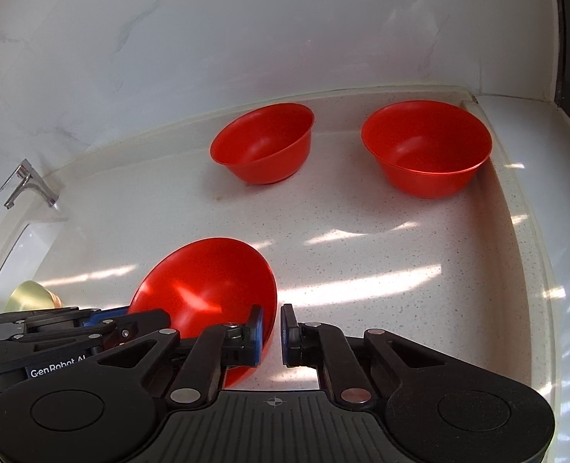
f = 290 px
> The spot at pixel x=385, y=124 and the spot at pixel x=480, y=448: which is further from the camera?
spot at pixel x=385, y=124
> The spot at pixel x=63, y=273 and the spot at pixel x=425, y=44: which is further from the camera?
spot at pixel x=63, y=273
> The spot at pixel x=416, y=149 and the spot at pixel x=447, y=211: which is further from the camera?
spot at pixel x=416, y=149
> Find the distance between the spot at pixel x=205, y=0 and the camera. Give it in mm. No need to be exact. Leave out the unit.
233
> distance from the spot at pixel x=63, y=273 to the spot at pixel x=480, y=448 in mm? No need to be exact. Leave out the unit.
495
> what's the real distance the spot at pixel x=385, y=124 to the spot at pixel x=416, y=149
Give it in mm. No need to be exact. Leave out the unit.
43
